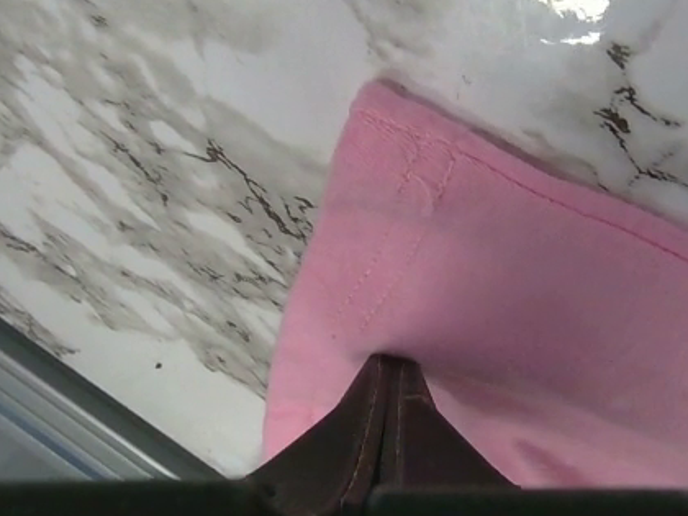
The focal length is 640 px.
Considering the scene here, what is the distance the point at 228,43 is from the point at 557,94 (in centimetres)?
6.7

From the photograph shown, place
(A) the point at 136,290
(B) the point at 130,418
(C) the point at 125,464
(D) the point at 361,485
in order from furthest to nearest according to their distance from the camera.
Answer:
(C) the point at 125,464
(B) the point at 130,418
(A) the point at 136,290
(D) the point at 361,485

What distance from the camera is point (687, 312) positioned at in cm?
10.2

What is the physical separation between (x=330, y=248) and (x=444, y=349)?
0.111ft

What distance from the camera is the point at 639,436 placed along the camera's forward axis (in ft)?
0.396

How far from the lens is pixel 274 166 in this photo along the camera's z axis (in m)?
0.143

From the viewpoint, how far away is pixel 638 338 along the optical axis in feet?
0.361

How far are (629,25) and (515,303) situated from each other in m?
0.055

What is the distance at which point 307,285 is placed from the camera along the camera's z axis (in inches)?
6.14

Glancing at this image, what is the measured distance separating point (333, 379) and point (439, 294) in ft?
0.162

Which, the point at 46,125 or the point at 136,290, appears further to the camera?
the point at 136,290

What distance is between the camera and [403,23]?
10.7cm

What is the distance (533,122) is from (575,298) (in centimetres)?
3.4

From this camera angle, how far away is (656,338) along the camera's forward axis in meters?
0.108

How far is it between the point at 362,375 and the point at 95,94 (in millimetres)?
95

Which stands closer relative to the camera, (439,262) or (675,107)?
(675,107)

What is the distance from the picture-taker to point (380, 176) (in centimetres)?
12.5

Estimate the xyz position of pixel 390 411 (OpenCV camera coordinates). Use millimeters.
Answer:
(8, 26, 106)

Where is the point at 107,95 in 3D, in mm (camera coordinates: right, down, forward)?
(-56, -38, 162)

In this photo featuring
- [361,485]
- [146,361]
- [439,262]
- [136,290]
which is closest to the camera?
[361,485]

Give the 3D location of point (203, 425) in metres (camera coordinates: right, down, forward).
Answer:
(-0.051, 0.062, 0.241)

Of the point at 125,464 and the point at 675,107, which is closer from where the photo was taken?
the point at 675,107

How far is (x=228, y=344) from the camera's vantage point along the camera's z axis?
0.198 meters
